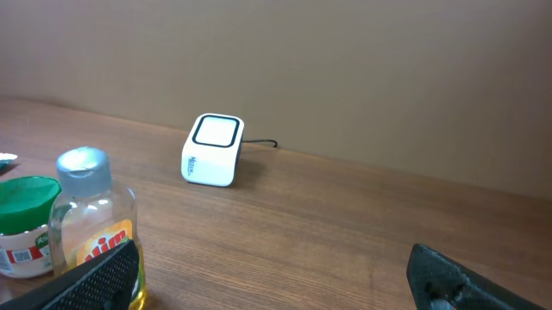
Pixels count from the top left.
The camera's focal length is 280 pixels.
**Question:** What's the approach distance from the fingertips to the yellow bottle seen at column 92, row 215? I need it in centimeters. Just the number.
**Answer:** 8.8

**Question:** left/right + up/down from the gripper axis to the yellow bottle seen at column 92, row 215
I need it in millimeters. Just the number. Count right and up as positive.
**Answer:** -128, -50

